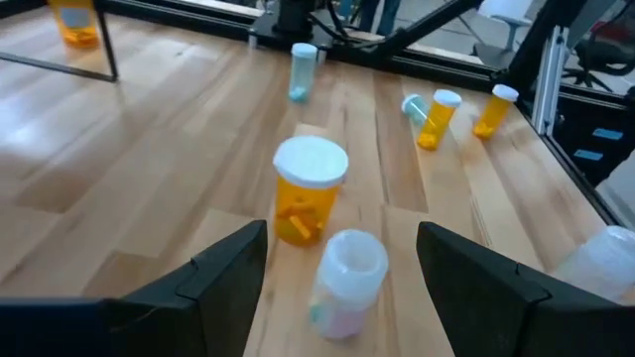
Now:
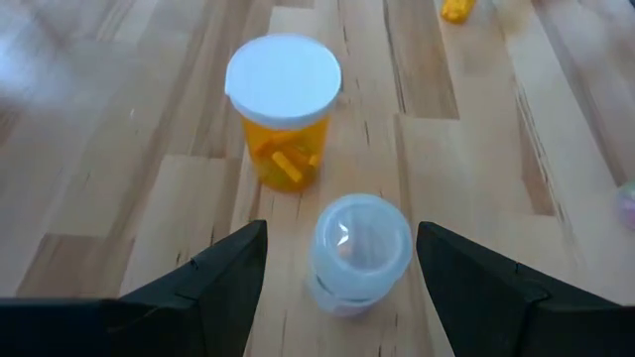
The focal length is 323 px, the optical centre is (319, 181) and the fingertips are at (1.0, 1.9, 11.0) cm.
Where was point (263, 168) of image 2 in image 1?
[282, 226]
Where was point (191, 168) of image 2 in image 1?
[227, 221]
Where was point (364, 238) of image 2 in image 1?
[357, 254]
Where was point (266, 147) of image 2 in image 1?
[286, 211]
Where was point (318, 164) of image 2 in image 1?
[323, 228]
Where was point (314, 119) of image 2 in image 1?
[328, 186]
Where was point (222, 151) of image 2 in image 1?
[252, 212]
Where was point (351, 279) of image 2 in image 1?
[349, 278]
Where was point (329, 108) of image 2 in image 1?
[339, 181]
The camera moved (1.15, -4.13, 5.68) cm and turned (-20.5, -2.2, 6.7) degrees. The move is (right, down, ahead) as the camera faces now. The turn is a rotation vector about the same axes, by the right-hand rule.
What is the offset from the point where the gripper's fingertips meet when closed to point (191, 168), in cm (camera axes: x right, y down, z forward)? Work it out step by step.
Same point in image 1: (227, 221)
Lens distortion: small
With the camera's turn undone = (227, 221) rotated by (20.5, 2.2, -6.7) degrees = (238, 114)
Shift in y = 114 - 168 = -54 px
Pixels from centre = 114 - 181 = -67 px
Depth = (focal length * move down - pixels from centre * move ahead) / shift = (323 * (-4.13) - (-67) * 5.68) / (-54) = (-1333.99 - (-380.56)) / (-54) = -953.43 / (-54) = 17.7 cm
Right of the camera = (x - centre x) * depth / focal length = (191 - 319) * 17.7 / 323 = -7.0 cm
Down from the camera = (y - centre y) * depth / focal length = (168 - 181) * 17.7 / 323 = -0.7 cm
Offset = (right, down, depth) - fingertips = (-7.0, -0.7, 17.7) - (1.0, 1.9, 11.0) = (-8.0, -2.6, 6.7) cm
Between the fingers? no
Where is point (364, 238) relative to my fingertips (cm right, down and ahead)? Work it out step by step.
Same point in image 1: (357, 254)
Lens distortion: small
With the camera's turn undone = (357, 254) rotated by (20.5, 2.2, -6.7) degrees = (371, 132)
Shift in y = 132 - 238 = -106 px
Pixels from centre = 132 - 181 = -49 px
Depth = (focal length * move down - pixels from centre * move ahead) / shift = (323 * (-4.13) - (-49) * 5.68) / (-106) = (-1333.99 - (-278.32)) / (-106) = -1055.67 / (-106) = 10.0 cm
Right of the camera = (x - centre x) * depth / focal length = (364 - 319) * 10.0 / 323 = 1.4 cm
Down from the camera = (y - centre y) * depth / focal length = (238 - 181) * 10.0 / 323 = 1.8 cm
Offset = (right, down, depth) - fingertips = (1.4, 1.8, 10.0) - (1.0, 1.9, 11.0) = (0.4, -0.1, -1.0) cm
Between the fingers? yes
